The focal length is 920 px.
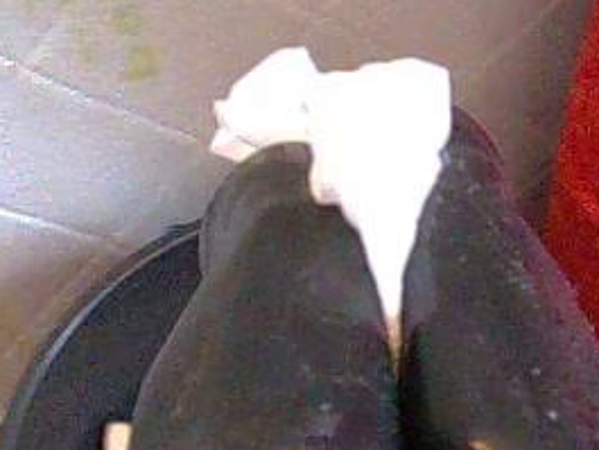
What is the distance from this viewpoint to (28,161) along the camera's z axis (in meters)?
0.483

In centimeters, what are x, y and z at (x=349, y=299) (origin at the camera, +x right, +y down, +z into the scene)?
(0.3, 0.5, 6.2)

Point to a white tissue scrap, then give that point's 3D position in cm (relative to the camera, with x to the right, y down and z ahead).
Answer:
(356, 136), at (0.4, -0.7, 7.3)

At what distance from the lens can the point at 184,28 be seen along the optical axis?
0.428 meters

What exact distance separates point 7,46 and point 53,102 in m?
0.039

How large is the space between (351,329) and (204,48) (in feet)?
1.289

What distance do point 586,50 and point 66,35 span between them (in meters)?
0.233

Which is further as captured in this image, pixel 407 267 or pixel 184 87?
pixel 184 87

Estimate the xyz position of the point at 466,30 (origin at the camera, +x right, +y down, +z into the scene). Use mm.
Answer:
(82, -96, 453)

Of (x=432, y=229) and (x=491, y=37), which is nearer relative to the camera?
(x=432, y=229)

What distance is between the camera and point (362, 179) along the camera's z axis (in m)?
0.070

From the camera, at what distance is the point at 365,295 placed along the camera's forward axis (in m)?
0.063

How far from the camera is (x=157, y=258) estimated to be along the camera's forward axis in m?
0.443

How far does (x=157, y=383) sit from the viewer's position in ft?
0.205

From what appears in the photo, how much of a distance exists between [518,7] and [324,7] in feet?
0.318

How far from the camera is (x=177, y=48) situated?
0.437m

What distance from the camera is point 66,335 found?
1.438 ft
